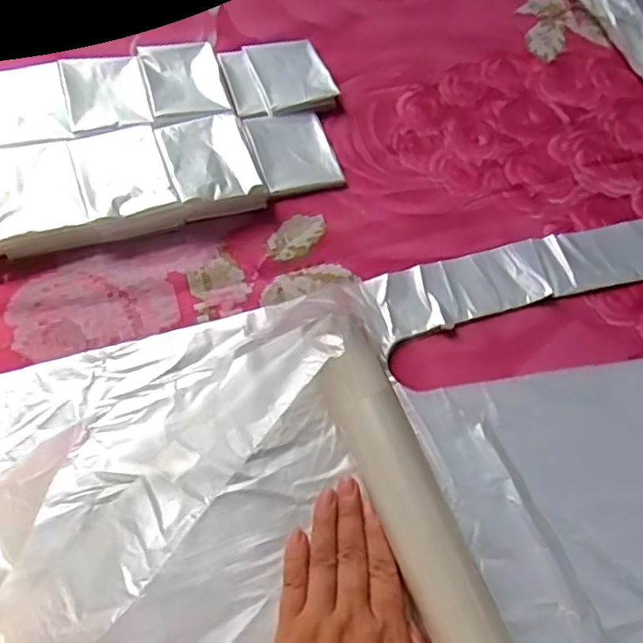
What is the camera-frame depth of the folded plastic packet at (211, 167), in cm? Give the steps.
Edges: (196, 118), (231, 214)
Real span across the line of sight ≈ 7.9 cm
Apparent span = sqrt((231 - 196)^2 + (214 - 118)^2) = 102 px
Focal length ≈ 610 px
Distance = focal length * real span / apparent span = 610 * 7.9 / 102 = 47.2 cm
